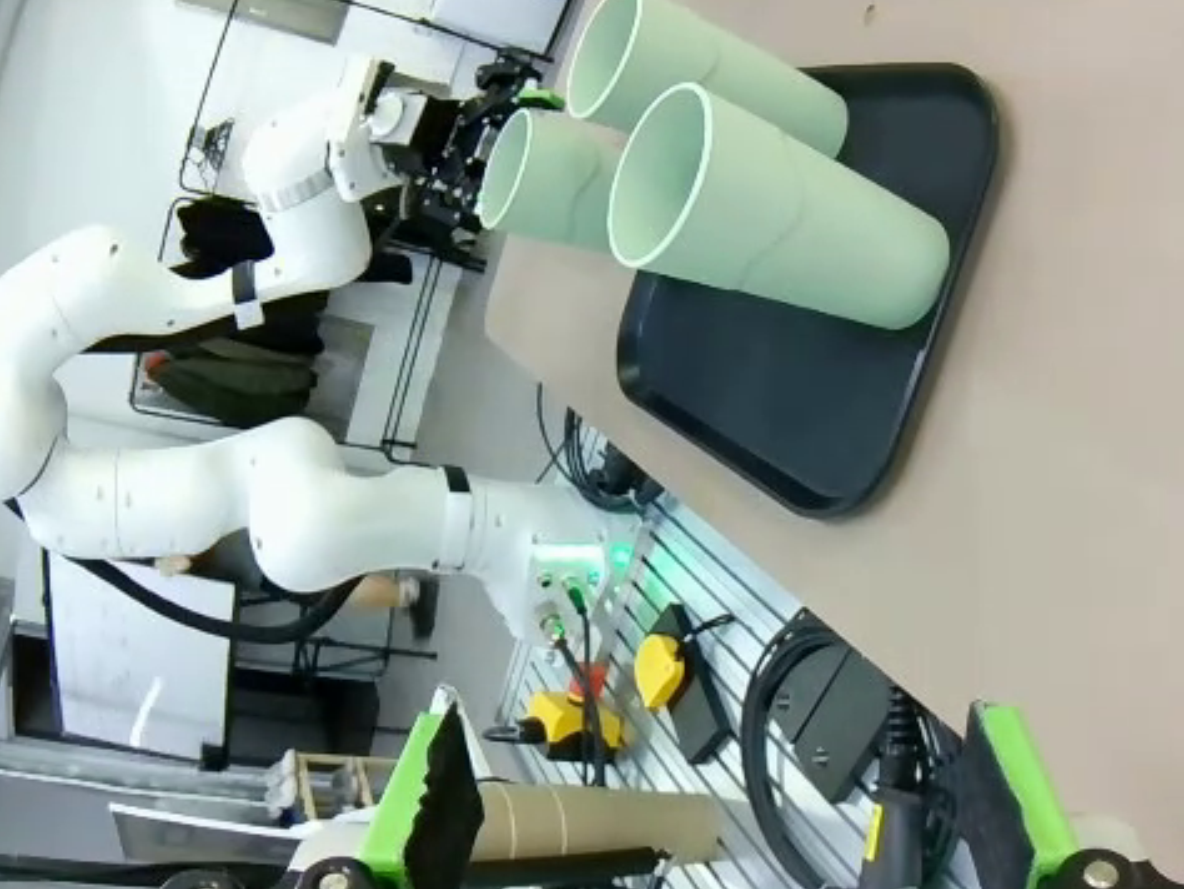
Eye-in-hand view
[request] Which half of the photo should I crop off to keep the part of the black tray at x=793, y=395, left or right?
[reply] Left
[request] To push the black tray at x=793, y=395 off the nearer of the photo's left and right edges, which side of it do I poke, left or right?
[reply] Left
